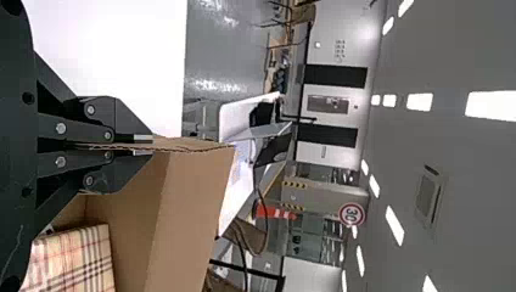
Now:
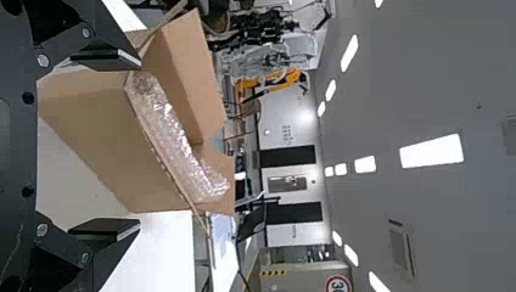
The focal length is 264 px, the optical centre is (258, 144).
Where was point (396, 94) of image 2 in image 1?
[495, 20]
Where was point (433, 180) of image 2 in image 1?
[498, 138]
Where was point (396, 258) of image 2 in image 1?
[419, 202]
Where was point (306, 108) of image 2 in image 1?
[369, 23]
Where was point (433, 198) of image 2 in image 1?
[488, 157]
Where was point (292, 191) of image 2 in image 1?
[331, 113]
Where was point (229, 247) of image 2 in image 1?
[245, 173]
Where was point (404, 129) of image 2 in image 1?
[486, 69]
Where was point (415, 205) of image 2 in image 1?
[462, 158]
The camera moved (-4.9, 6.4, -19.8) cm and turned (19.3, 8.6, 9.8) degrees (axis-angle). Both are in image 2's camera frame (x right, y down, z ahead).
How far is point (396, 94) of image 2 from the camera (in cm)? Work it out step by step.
Same point in image 1: (495, 20)
Lens distortion: small
Without the rotation = (495, 20) rotated by (-19.3, -8.6, -9.8) degrees = (400, 96)
Disparity in x = 400 - 396 = 4 px, too small to triangulate
Estimated depth ≈ 365.6 cm
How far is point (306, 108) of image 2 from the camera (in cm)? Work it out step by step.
Same point in image 1: (369, 23)
Lens distortion: small
Without the rotation = (369, 23) rotated by (-19.3, -8.6, -9.8) degrees = (305, 111)
Disparity in y = 111 - 108 = 3 px, too small to triangulate
Estimated depth ≈ 854.2 cm
